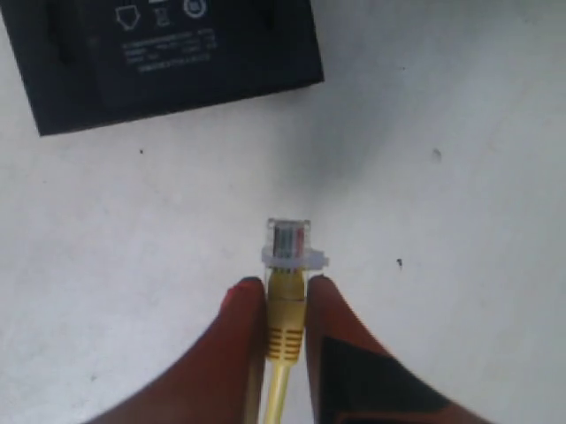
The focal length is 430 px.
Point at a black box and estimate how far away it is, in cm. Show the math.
Pixel: (103, 62)
Edges: (19, 68), (312, 19)
Apparent size = sqrt((312 - 19)**2 + (68 - 19)**2) = 297 px
True size ~ 8.1 cm
Distance = focal length * true size / apparent size = 430 * 8.1 / 297 = 11.7 cm
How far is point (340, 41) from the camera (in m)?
0.150
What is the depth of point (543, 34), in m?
0.159
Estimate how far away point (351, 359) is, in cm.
7.8
